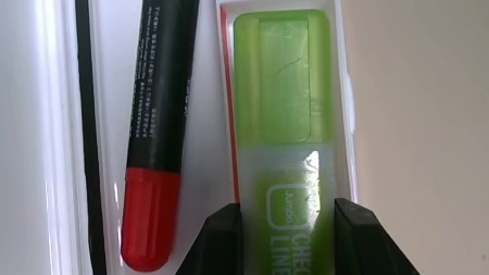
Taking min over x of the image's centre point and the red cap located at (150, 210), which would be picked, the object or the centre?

The object

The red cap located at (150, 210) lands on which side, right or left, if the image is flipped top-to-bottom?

Left

